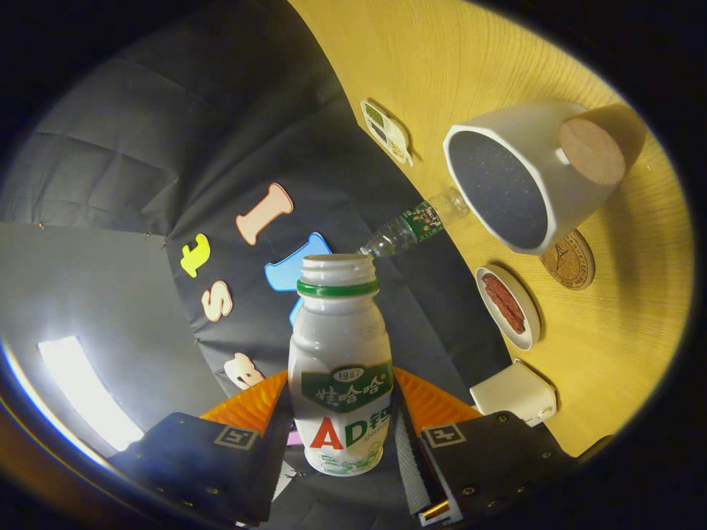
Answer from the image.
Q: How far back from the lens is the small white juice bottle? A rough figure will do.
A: 9 centimetres
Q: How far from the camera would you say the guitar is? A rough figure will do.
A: Guitar not found
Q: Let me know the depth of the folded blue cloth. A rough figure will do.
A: No folded blue cloth in this image
